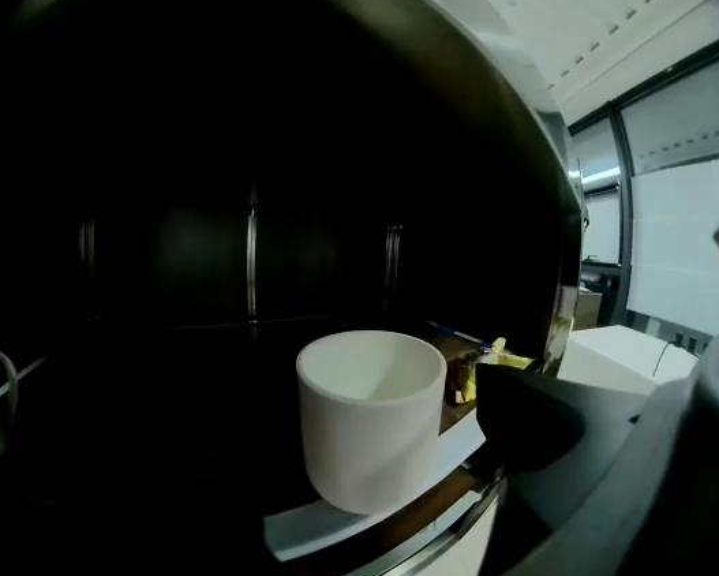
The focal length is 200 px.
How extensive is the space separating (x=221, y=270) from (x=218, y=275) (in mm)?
10

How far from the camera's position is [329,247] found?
1.598 feet

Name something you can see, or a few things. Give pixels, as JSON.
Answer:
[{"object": "plain white cup", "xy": [373, 412]}]

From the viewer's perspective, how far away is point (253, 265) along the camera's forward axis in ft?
1.34

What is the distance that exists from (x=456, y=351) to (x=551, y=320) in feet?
0.51

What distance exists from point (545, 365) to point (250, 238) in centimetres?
58.0

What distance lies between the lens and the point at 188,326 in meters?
0.35

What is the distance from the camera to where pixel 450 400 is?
0.19 metres

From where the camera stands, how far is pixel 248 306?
41.6cm

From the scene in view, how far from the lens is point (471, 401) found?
0.609 feet

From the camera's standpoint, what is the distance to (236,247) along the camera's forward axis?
389 mm

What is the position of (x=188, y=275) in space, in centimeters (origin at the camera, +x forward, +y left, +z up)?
(35.0, 34.1, 2.1)

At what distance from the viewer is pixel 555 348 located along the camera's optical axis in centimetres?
22.5

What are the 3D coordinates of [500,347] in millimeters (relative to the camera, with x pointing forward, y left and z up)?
(224, -176, -78)
